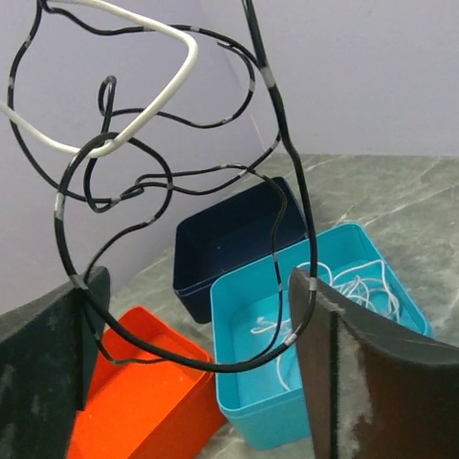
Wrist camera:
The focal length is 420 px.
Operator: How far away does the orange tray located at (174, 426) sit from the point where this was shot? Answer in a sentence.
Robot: The orange tray sits about 36.5 cm away.
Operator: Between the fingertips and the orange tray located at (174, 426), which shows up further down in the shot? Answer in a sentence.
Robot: The orange tray located at (174, 426) is further down in the shot.
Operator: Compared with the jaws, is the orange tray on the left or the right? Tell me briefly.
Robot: Should be left.
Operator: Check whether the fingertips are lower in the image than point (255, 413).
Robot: No.
